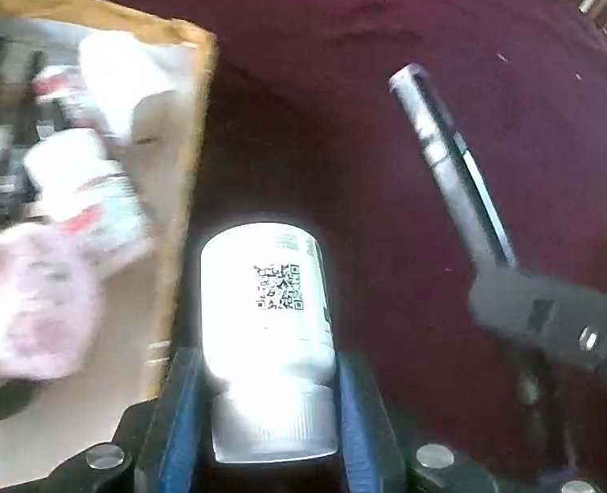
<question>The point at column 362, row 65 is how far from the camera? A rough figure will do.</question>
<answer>37 centimetres</answer>
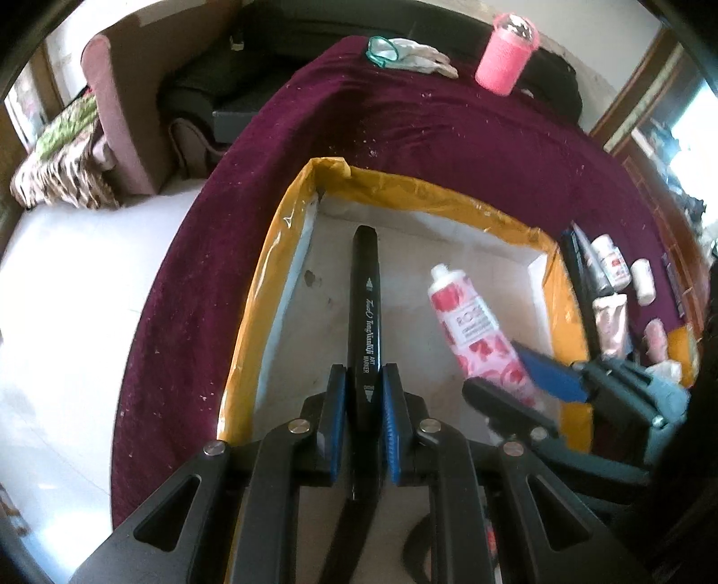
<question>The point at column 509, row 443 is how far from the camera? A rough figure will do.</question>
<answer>6 centimetres</answer>
